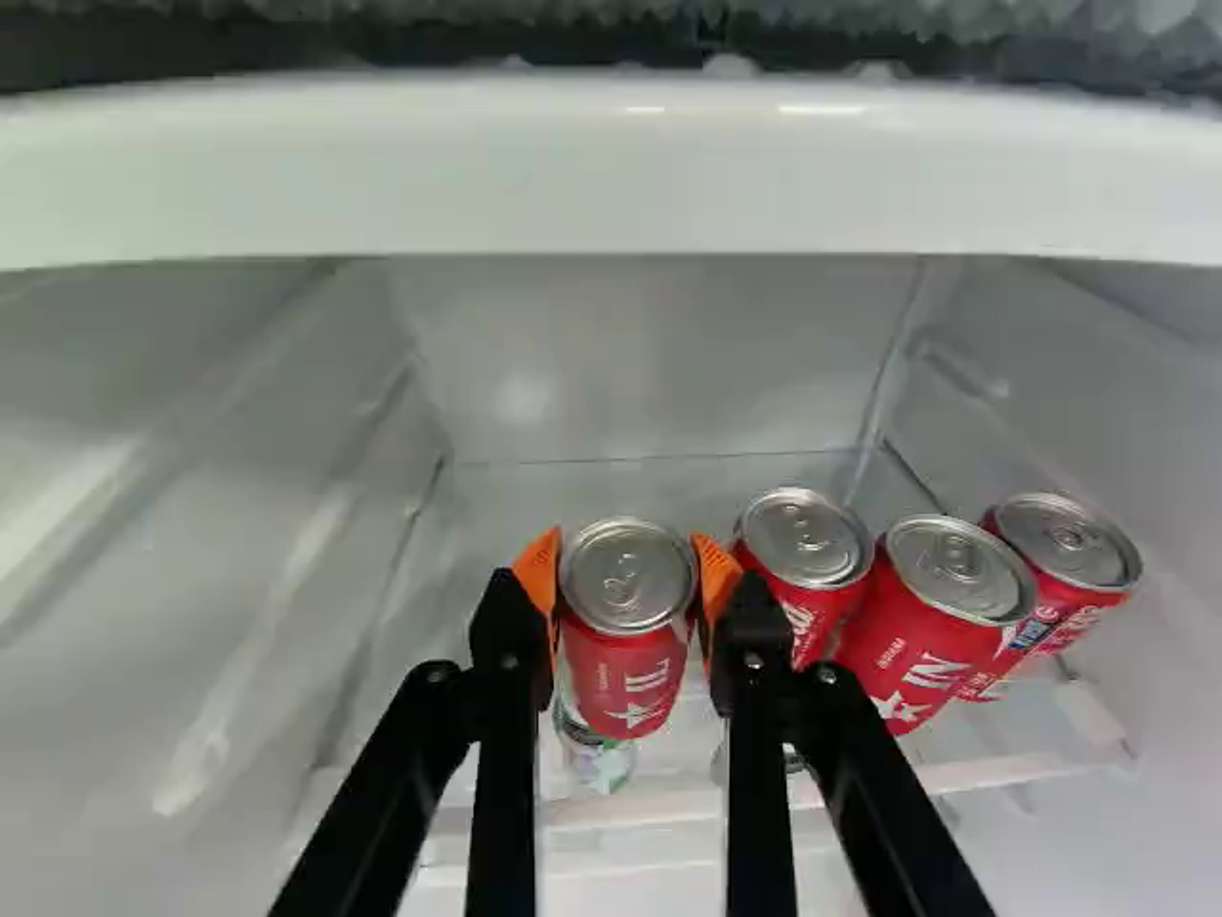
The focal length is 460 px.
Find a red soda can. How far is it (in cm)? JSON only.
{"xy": [625, 568], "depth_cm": 17.2}
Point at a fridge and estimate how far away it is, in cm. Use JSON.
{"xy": [346, 333], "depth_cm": 24.5}
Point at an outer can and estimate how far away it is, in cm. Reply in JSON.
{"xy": [948, 583], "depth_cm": 17.2}
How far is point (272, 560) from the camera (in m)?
0.186
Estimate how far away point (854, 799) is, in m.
0.098
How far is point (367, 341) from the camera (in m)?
0.268
